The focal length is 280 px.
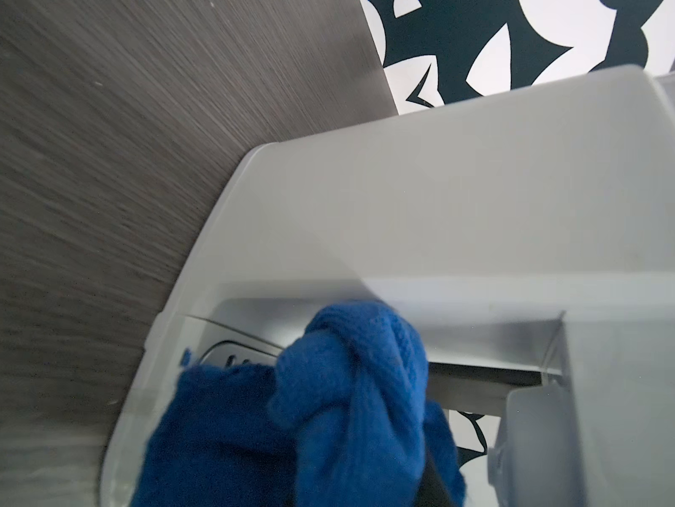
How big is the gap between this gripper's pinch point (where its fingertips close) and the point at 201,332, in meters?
0.075

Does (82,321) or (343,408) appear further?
(82,321)

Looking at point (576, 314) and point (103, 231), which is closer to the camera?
point (576, 314)

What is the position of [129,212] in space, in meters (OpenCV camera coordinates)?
(-0.084, -0.016, 0.124)

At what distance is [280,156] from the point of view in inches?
6.17

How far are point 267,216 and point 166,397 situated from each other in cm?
7.8

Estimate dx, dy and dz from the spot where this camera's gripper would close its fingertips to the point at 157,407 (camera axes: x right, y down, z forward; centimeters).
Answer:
(-7.6, 0.7, 1.9)

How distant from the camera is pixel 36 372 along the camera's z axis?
3.96 inches

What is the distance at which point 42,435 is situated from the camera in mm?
101

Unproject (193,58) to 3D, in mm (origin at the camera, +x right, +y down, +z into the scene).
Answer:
(-73, -94, 150)

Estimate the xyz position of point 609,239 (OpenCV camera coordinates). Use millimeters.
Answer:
(71, -3, 67)

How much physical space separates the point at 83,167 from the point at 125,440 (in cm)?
9.5

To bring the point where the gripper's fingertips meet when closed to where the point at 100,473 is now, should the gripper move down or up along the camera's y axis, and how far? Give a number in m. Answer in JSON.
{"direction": "down", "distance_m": 0.027}

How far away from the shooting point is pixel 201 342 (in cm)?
12.7

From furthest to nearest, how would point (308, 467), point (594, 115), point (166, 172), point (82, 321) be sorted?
point (166, 172) → point (82, 321) → point (594, 115) → point (308, 467)

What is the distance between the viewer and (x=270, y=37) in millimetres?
197

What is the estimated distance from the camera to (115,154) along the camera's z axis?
0.394 ft

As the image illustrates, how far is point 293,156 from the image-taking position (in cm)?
15.1

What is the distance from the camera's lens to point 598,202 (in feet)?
0.240

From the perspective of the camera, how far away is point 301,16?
0.752 ft

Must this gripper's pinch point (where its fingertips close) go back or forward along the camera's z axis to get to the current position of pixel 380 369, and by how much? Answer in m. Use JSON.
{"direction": "back", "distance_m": 0.025}

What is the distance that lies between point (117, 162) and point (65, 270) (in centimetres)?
4.2

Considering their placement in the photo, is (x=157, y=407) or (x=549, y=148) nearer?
(x=549, y=148)

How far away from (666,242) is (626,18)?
46.2 centimetres

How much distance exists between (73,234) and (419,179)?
12.6cm

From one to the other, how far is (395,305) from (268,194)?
8.4 cm

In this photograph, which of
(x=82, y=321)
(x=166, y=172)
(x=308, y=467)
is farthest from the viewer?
(x=166, y=172)
